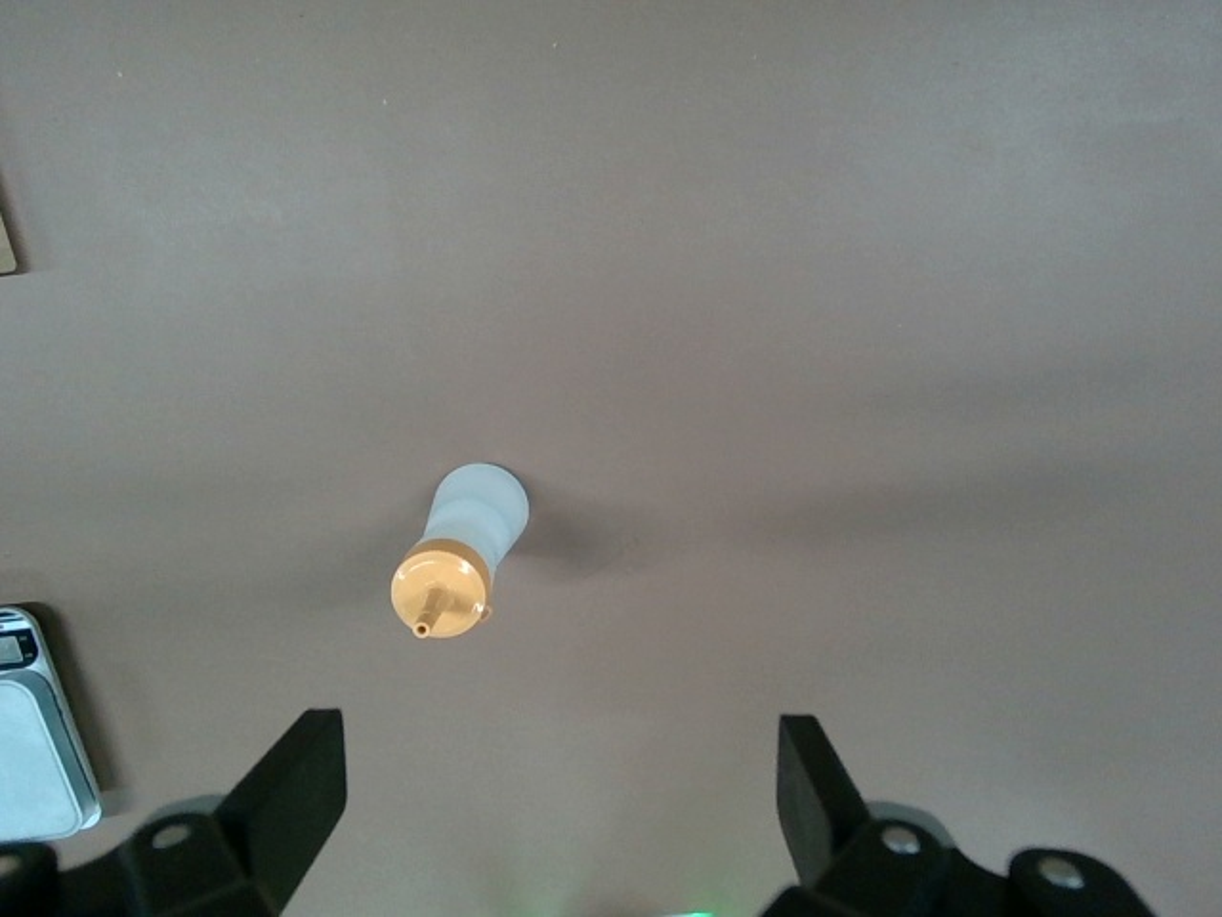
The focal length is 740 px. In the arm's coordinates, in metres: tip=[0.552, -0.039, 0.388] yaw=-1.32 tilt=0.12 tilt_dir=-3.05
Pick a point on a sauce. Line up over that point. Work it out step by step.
Sauce: at (459, 556)
Where the gripper would land: (605, 420)
Offset right in the image ≈ -0.078 m
Offset up in the image ≈ -0.049 m
Image right, in the arm's axes = (cos(yaw), sin(yaw)) = (cos(-1.32), sin(-1.32)) = (0.248, -0.969)
Image up, in the arm's axes = (-sin(yaw), cos(yaw)) = (0.969, 0.248)
Move = offset right * image right + offset up * image up = -0.078 * (0.248, -0.969) + (-0.049) * (0.969, 0.248) = (-0.067, 0.063) m
Goal = tip + move = (0.552, -0.039) + (-0.067, 0.063) = (0.485, 0.024) m
Distance to move = sqrt((-0.067)^2 + 0.063^2) = 0.092 m
Lined up to begin with (within 0.02 m)? 0.092 >= 0.02, so no
